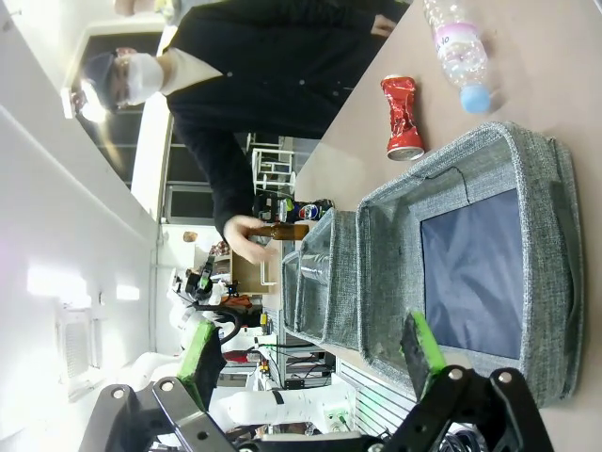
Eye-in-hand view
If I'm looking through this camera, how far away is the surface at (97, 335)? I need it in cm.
approximately 287.6 cm

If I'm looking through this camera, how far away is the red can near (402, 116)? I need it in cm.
approximately 44.4 cm

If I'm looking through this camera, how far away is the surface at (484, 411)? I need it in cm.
approximately 8.6 cm

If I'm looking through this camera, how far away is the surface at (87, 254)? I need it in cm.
approximately 286.7 cm

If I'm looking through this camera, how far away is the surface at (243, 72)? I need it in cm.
approximately 80.7 cm

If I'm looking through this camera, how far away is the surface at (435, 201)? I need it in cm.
approximately 39.7 cm

